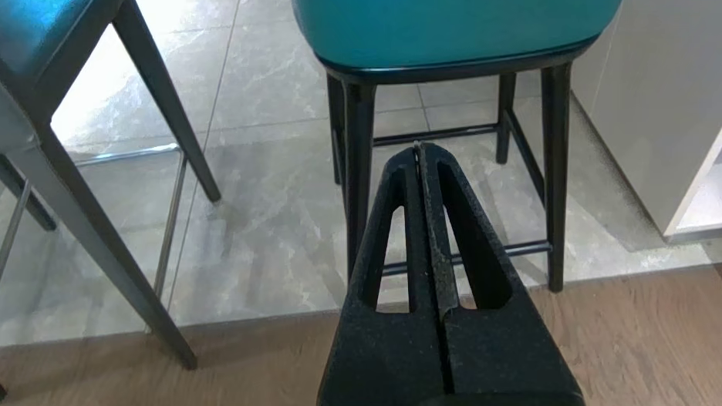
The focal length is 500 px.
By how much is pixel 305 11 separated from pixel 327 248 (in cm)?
60.8

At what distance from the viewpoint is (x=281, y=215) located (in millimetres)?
1122

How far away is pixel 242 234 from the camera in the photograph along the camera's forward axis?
43.15 inches

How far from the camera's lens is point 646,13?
2.726 ft

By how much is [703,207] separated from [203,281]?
3.157ft

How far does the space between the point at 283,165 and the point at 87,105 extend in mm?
686

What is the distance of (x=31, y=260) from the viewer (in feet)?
3.623

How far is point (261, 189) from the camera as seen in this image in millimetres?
1178

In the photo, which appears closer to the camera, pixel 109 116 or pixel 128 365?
pixel 128 365

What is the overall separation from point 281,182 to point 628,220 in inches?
30.25

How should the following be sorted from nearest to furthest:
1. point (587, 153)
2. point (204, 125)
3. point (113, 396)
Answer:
point (113, 396)
point (587, 153)
point (204, 125)

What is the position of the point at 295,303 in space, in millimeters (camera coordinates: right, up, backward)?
(-124, -191, -971)

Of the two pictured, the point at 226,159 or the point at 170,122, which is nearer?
the point at 170,122

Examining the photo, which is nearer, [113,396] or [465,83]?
[113,396]

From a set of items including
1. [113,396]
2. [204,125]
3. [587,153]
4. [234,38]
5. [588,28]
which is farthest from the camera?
[234,38]

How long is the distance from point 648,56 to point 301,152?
2.570 feet

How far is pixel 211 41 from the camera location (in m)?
1.633

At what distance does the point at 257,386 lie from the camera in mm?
874

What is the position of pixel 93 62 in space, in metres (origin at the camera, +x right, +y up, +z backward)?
(-0.869, 0.462, -1.622)

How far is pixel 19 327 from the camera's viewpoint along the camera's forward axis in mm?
997

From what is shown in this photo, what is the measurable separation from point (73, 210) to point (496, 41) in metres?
0.529

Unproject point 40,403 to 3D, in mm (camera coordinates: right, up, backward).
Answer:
(-554, -346, -894)

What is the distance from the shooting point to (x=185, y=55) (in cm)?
159.7
